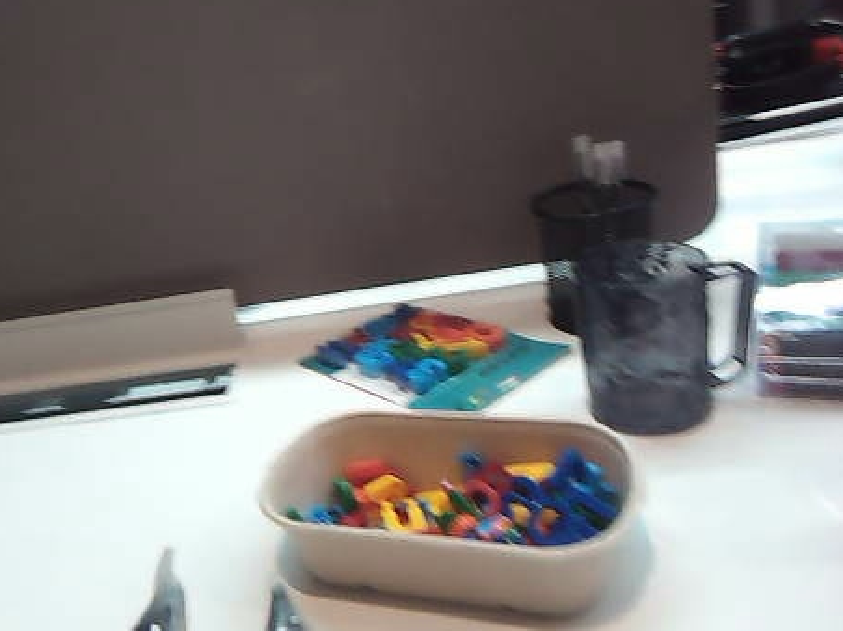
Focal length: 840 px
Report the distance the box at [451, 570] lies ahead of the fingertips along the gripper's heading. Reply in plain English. In the gripper's forward direction, the gap from the tips to the box at [451, 570] measures 19.8 centimeters.
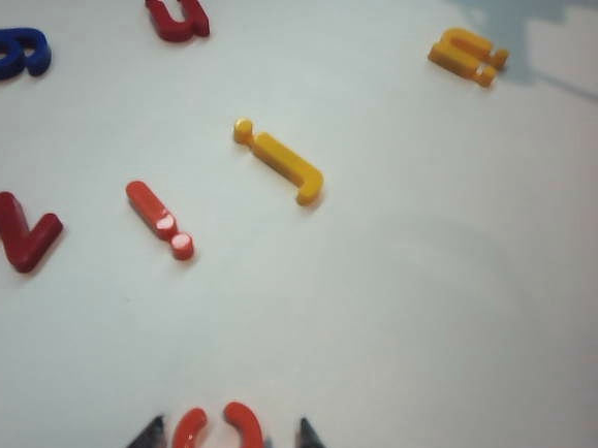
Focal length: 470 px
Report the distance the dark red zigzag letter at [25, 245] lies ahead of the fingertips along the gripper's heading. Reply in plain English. In the gripper's forward direction, the gap from the tips to the dark red zigzag letter at [25, 245] measures 6.0 centimeters.
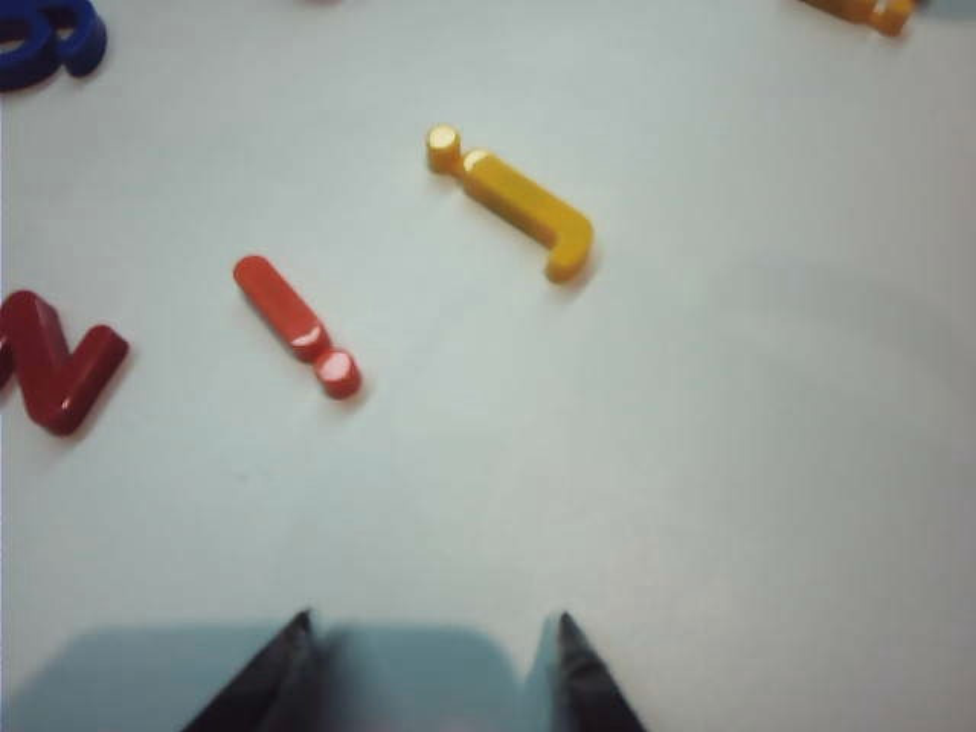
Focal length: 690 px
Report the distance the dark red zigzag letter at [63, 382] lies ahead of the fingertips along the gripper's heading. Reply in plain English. In the gripper's forward direction, the gap from the tips to the dark red zigzag letter at [63, 382] measures 3.7 centimeters.
